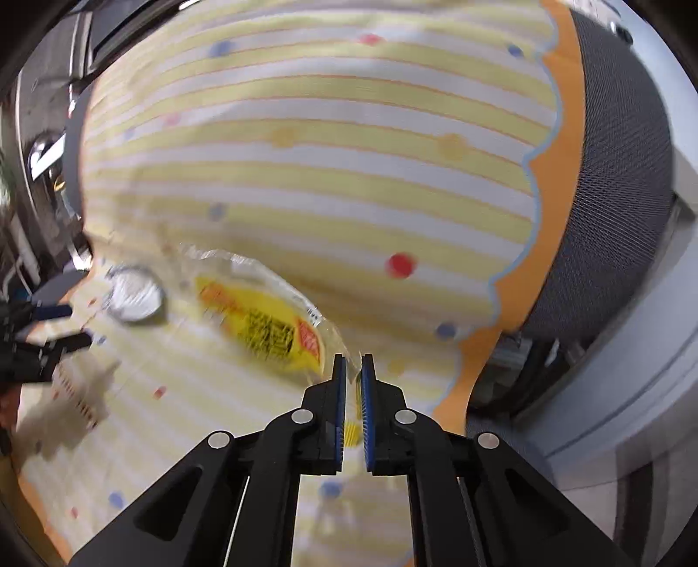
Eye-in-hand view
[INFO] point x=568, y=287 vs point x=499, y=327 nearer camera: point x=568, y=287
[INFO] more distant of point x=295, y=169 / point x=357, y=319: point x=357, y=319
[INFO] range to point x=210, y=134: 0.132 meters
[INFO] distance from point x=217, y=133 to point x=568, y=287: 0.237 meters
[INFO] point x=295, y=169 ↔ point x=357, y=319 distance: 0.112 meters
